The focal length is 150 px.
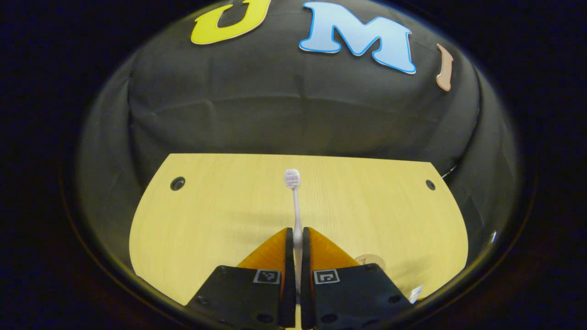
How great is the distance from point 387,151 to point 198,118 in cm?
74.9

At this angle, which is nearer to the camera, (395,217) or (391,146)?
(395,217)

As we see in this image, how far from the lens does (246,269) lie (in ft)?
0.209

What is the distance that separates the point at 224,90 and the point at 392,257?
0.692m

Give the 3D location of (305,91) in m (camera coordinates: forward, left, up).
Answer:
(0.383, -0.034, 0.256)

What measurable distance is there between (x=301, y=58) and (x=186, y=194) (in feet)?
1.774

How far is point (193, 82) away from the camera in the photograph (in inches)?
13.26

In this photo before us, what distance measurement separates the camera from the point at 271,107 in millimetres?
419

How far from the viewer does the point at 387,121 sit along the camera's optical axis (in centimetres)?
41.9

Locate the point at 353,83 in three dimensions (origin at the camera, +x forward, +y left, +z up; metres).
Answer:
(0.353, -0.185, 0.290)

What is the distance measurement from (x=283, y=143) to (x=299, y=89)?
0.217 m

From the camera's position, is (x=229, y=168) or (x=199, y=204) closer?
(x=199, y=204)

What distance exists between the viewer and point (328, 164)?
0.424 m

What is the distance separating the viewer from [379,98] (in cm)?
37.1

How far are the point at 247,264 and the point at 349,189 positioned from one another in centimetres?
33.0

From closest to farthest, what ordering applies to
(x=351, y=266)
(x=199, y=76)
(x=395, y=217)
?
1. (x=351, y=266)
2. (x=395, y=217)
3. (x=199, y=76)

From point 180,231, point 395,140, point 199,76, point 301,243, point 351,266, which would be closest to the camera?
point 351,266

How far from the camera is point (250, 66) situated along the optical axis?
0.326 meters

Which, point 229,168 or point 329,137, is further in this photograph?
point 329,137

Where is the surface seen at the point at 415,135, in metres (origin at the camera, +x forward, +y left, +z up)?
(0.439, -0.513, 0.148)

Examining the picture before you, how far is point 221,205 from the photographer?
11.76 inches

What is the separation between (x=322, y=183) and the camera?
14.47 inches

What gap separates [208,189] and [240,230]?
15.7 cm
